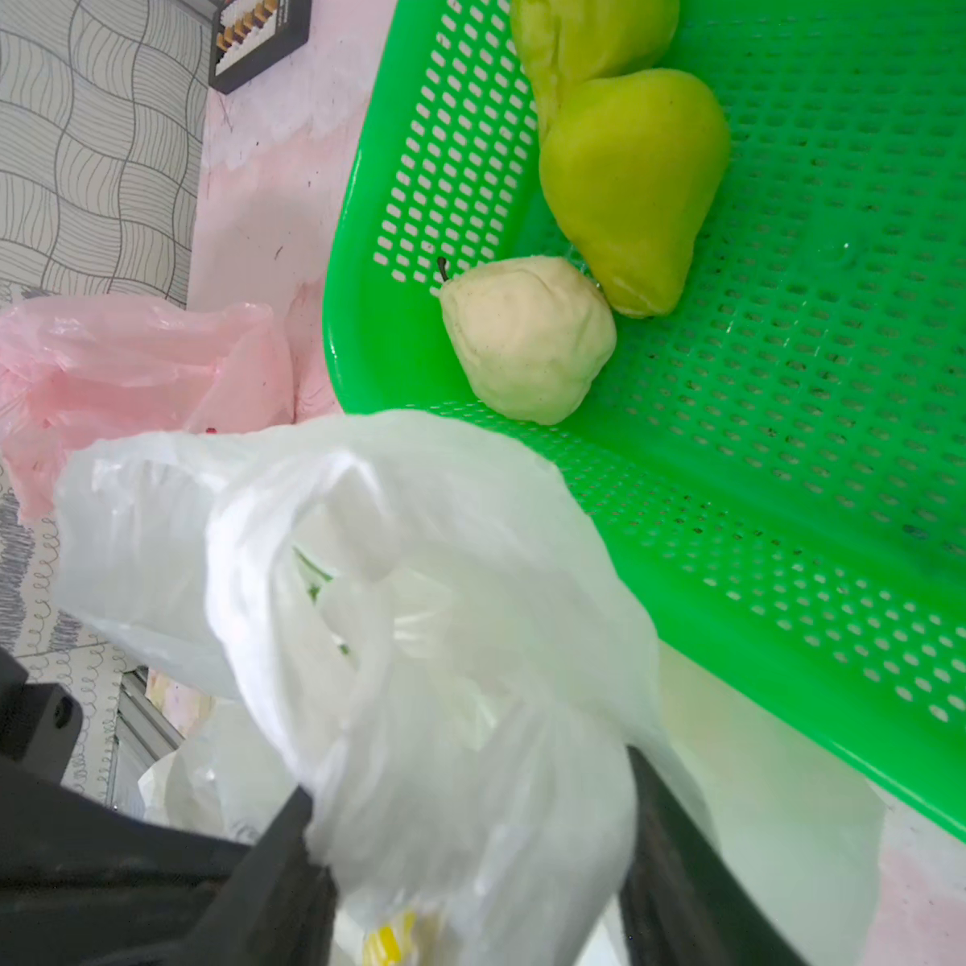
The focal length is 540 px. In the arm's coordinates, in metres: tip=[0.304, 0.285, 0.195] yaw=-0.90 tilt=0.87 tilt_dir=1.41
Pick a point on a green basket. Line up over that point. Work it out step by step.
Green basket: at (905, 468)
Where the gripper would land: (474, 781)
Error right in the image ≈ 0.064 m
Error up in the image ≈ 0.066 m
Image right, in the arm's axes = (cos(yaw), sin(yaw)) = (cos(-0.90), sin(-0.90)) = (0.622, -0.783)
Image up, in the arm's axes = (-sin(yaw), cos(yaw)) = (0.783, 0.622)
Move = error right · image right + error up · image up = 0.064 · (0.622, -0.783) + 0.066 · (0.783, 0.622) = (0.091, -0.009) m
Target = tip + move = (0.304, 0.285) + (0.091, -0.009) = (0.395, 0.276) m
Length of the move = √(0.091² + (-0.009)²) = 0.091 m
Lined up before the move (within 0.02 m)? 0.091 ≥ 0.02, so no
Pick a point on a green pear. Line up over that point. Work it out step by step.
Green pear: at (636, 146)
Where the gripper would land: (474, 781)
Error right in the image ≈ -0.005 m (as if seen from straight overhead; perspective puts the point's pixel right of the landing spot)
Error up in the image ≈ 0.175 m
Image right, in the arm's axes = (cos(yaw), sin(yaw)) = (cos(-0.90), sin(-0.90)) = (0.622, -0.783)
Image up, in the arm's axes = (-sin(yaw), cos(yaw)) = (0.783, 0.622)
Move = error right · image right + error up · image up = -0.005 · (0.622, -0.783) + 0.175 · (0.783, 0.622) = (0.134, 0.113) m
Target = tip + move = (0.304, 0.285) + (0.134, 0.113) = (0.438, 0.398) m
Length of the move = √(0.134² + 0.113²) = 0.175 m
Lined up before the move (within 0.02 m)? 0.175 ≥ 0.02, so no
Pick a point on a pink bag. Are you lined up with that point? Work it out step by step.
Pink bag: at (105, 367)
Where the gripper would land: (474, 781)
Error right in the image ≈ -0.330 m
Error up in the image ≈ 0.143 m
Image right, in the arm's axes = (cos(yaw), sin(yaw)) = (cos(-0.90), sin(-0.90)) = (0.622, -0.783)
Image up, in the arm's axes = (-sin(yaw), cos(yaw)) = (0.783, 0.622)
Move = error right · image right + error up · image up = -0.330 · (0.622, -0.783) + 0.143 · (0.783, 0.622) = (-0.093, 0.347) m
Target = tip + move = (0.304, 0.285) + (-0.093, 0.347) = (0.211, 0.632) m
Length of the move = √((-0.093)² + 0.347²) = 0.359 m
Lined up (within 0.02 m)? 0.359 ≥ 0.02, so no
